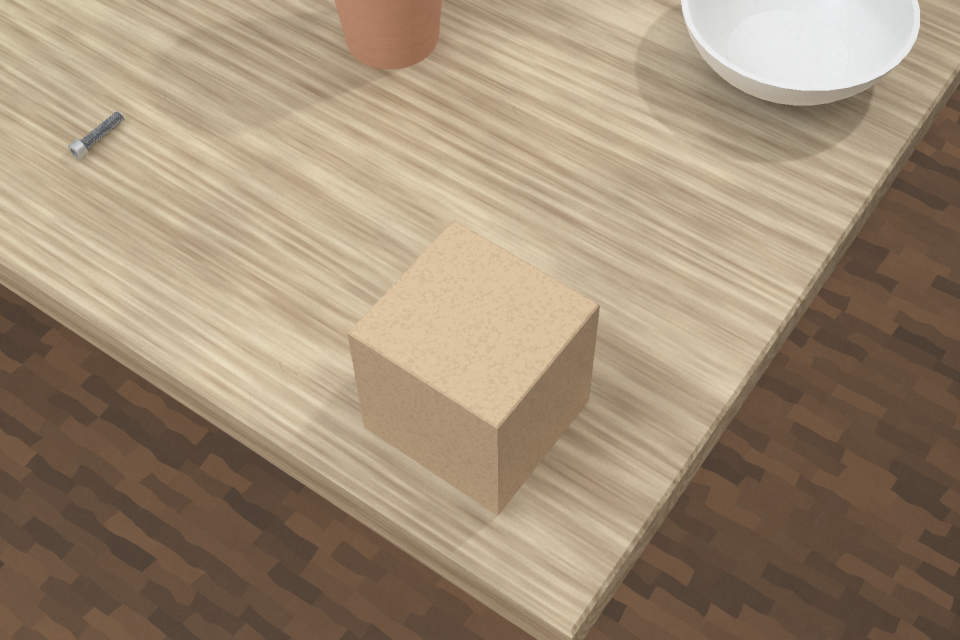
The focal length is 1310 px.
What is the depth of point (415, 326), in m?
0.507
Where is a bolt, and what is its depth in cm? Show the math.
Pixel: (94, 135)
Edge pixels: (72, 154), (118, 111)
Span in pixels = √((118 - 72)² + (154 - 111)²) = 63 px
True span ≈ 3.3 cm
Depth = focal length × true span / span in pixels = 1310 × 3.3 / 63 = 68.6 cm
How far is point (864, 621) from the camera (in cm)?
125.7
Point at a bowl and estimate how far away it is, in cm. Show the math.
Pixel: (802, 44)
Edge pixels: (700, 52), (908, 52)
Span in pixels = 908 - 700 = 208 px
True span ≈ 10.1 cm
Depth = focal length × true span / span in pixels = 1310 × 10.1 / 208 = 63.6 cm
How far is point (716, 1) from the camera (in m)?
0.691
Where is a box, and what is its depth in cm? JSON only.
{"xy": [474, 364], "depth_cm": 49.7}
